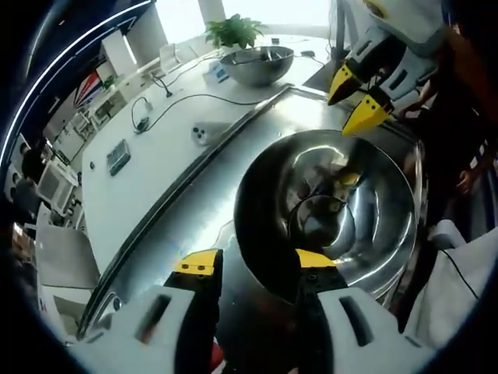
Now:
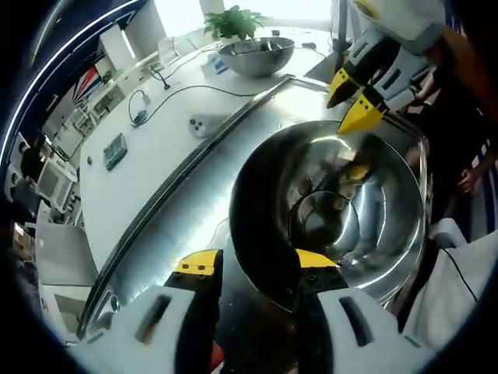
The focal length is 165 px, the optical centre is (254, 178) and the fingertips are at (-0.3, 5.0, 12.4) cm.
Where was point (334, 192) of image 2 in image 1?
[330, 196]
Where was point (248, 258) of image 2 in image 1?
[252, 259]
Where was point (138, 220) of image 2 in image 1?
[142, 225]
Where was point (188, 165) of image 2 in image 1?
[192, 172]
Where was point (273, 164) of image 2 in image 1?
[273, 169]
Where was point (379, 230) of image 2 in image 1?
[373, 230]
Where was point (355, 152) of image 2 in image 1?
[347, 158]
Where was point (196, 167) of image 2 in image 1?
[200, 174]
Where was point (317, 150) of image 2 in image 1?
[312, 157]
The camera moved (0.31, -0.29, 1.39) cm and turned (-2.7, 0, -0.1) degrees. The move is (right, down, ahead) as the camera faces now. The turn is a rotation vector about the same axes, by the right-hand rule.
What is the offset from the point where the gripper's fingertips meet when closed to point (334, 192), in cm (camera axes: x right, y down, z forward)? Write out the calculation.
In image 1: (330, 196)
Lens distortion: small
Without the rotation = (330, 196) rotated by (2.7, 0, 0.1) degrees = (330, 188)
Disparity in x = 330 - 334 = -4 px, too small to triangulate
Depth by eye ~ 17.7 cm
Right of the camera ~ 9.5 cm
Down from the camera ~ 1.7 cm
Offset = (right, down, depth) - fingertips = (9.5, 1.7, 17.7) - (-0.3, 5.0, 12.4) = (9.8, -3.3, 5.3) cm
If I closed now, would that point be between the fingertips? no
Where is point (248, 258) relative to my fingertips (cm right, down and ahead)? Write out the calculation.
In image 1: (252, 259)
Lens distortion: small
Without the rotation = (252, 259) rotated by (2.7, 0, 0.1) degrees = (252, 250)
Disparity in y = 250 - 258 = -8 px, too small to triangulate
Depth by eye ~ 11.5 cm
Right of the camera ~ -0.4 cm
Down from the camera ~ 6.1 cm
Offset = (right, down, depth) - fingertips = (-0.4, 6.1, 11.5) - (-0.3, 5.0, 12.4) = (-0.1, 1.1, -0.9) cm
If I closed now, would that point be between the fingertips? maybe
